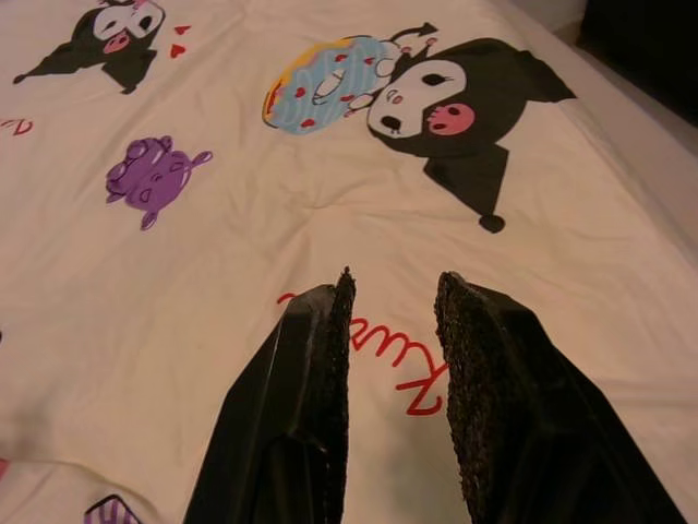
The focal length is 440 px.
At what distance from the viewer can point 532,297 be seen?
0.281 meters

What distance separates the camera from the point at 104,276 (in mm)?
378

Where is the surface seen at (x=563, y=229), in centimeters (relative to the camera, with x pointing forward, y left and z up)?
(29.9, -14.5, 1.9)

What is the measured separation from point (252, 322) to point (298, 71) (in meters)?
0.283

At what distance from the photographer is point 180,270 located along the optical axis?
1.193 feet

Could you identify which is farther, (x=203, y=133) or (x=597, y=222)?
(x=203, y=133)

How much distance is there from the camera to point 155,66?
1.734 feet

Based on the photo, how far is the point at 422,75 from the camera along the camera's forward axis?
413mm

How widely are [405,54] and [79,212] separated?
13.99 inches

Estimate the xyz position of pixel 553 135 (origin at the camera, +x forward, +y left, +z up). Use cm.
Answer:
(33.8, -15.6, 9.3)

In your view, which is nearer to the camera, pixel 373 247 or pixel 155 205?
pixel 373 247

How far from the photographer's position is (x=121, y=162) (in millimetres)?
450

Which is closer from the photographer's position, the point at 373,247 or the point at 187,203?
the point at 373,247

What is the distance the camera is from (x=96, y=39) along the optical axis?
1.918ft

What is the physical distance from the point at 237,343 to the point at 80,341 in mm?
134

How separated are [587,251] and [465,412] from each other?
9.56 inches

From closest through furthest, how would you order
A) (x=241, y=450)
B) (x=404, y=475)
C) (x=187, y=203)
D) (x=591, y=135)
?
1. (x=241, y=450)
2. (x=404, y=475)
3. (x=591, y=135)
4. (x=187, y=203)

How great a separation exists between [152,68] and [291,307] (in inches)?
21.62

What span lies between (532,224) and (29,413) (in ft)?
1.250

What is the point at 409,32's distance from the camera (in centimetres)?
45.0

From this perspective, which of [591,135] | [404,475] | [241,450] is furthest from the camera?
[591,135]

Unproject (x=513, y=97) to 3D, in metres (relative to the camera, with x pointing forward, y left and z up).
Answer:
(0.371, -0.137, 0.134)

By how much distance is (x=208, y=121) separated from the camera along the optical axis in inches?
17.89
